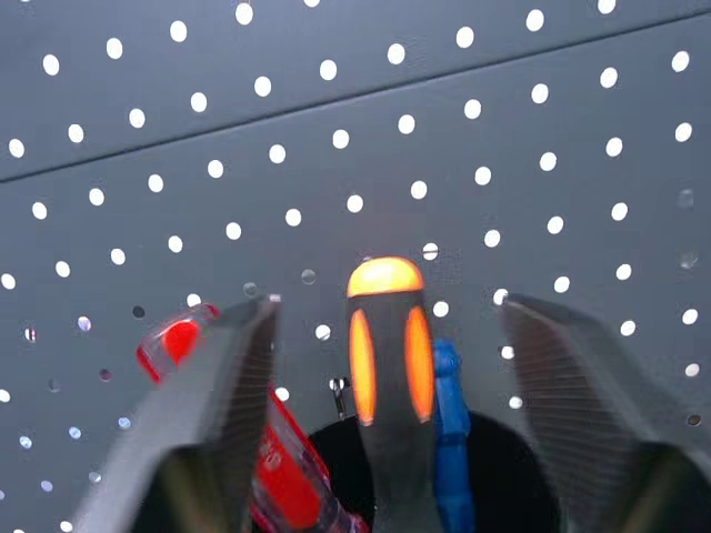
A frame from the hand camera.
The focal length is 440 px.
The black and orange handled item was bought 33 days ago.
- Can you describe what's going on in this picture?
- A gripper's two blurry, ridged fingers reach toward a dark round holder with several colourful items standing in it. Among them are a black and orange handle, something blue and something red and transparent. Behind them is a grey panel covered in rows of round holes.
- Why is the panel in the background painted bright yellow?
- The panel isn't yellow; it's grey.
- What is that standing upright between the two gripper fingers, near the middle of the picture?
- It looks like the handle of a tool, black with orange grips and an orange top.
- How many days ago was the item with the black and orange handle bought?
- 33 days ago
- Distance between the spot at pixel x=618, y=39 and the point seen at x=387, y=365 please
Reply in plain English.
- approx 14 centimeters
- Quick one: depth of the spot at pixel x=222, y=159? Reply in plain English.
- 17 centimeters, roughly.
- The point seen at x=387, y=365 is how far from the camera? Reply in plain English.
- Depth: 11 centimeters.
